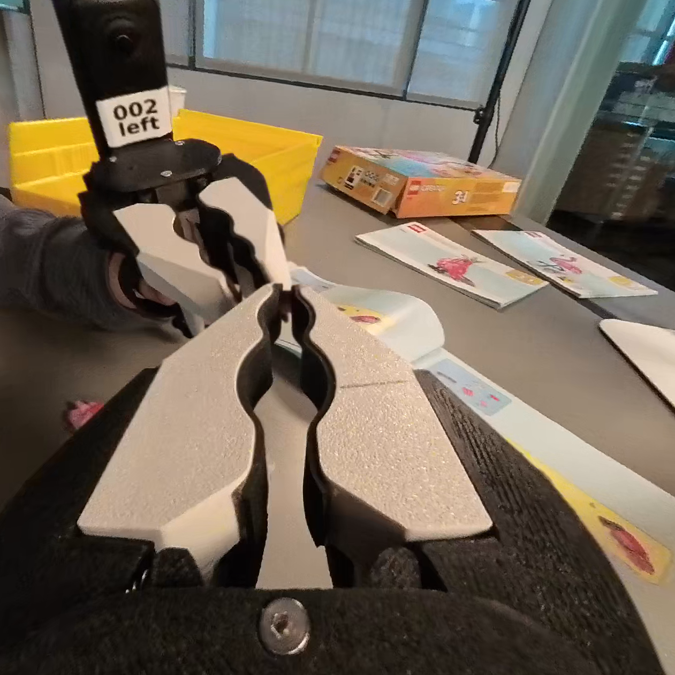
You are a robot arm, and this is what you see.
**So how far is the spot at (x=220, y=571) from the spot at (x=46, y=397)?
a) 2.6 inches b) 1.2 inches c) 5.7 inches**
c

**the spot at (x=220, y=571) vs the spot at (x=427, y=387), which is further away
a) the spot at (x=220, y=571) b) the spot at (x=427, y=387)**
a

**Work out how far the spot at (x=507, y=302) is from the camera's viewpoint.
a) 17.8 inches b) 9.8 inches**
a

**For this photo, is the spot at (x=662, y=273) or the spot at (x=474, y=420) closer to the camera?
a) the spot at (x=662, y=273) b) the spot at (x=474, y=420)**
b

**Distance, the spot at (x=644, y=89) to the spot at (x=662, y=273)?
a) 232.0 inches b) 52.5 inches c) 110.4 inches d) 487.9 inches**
b

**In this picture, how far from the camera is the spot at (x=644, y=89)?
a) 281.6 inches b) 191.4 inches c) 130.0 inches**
c

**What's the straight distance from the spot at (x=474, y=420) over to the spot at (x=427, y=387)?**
0.5 inches

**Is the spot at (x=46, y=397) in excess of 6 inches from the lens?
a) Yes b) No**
a

